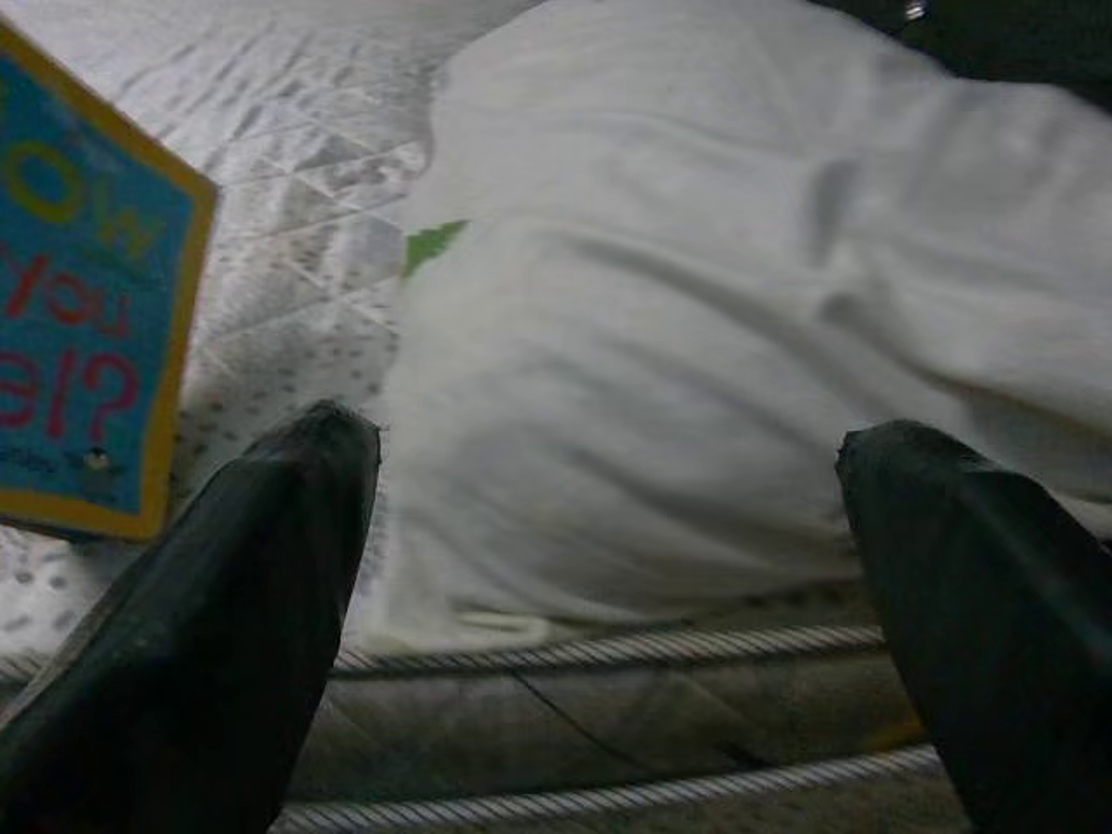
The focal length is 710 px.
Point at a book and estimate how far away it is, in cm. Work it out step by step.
Pixel: (106, 216)
Opposite edges: (107, 105), (107, 534)
Span in pixels = 534 − 105 = 429 px
True span ≈ 19.5 cm
Depth = focal length × true span ÷ span in pixels = 710 × 19.5 ÷ 429 = 32.3 cm
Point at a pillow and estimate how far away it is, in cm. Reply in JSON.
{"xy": [754, 238], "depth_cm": 23.1}
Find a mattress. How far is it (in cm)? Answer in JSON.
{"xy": [685, 728], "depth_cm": 27.8}
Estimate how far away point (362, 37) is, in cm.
102.0
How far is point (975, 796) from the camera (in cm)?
7.3
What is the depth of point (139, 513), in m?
0.309
